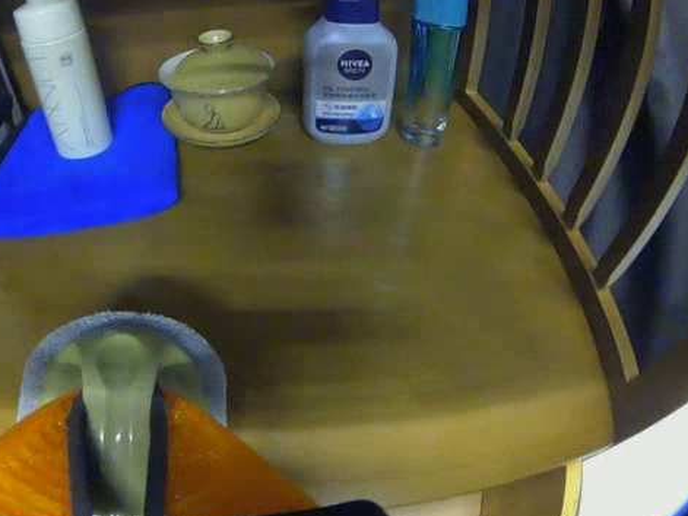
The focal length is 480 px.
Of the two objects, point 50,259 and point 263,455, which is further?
point 50,259

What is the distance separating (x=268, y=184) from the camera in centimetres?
30.8

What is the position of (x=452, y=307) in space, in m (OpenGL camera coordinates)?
(0.061, -0.031, -0.258)

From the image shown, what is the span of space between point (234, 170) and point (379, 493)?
9.62 inches

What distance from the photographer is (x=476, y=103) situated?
381 mm

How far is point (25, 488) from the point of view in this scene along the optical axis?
0.222 feet

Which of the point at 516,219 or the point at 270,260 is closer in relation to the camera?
the point at 270,260

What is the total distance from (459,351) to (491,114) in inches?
9.00

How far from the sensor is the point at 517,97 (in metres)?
0.31

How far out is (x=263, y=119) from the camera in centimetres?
33.0

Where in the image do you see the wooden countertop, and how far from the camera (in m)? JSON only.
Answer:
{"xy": [380, 275], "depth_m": 0.268}

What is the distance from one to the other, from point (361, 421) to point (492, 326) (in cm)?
9.2

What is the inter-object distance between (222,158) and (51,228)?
13.2 centimetres

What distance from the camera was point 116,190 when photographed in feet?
0.86

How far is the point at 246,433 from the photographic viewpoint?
19.7 centimetres

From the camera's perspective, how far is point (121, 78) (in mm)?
343

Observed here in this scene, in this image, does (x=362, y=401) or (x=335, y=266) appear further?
(x=335, y=266)

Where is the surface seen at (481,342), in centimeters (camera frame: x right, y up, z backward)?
(7.7, -5.0, -24.4)
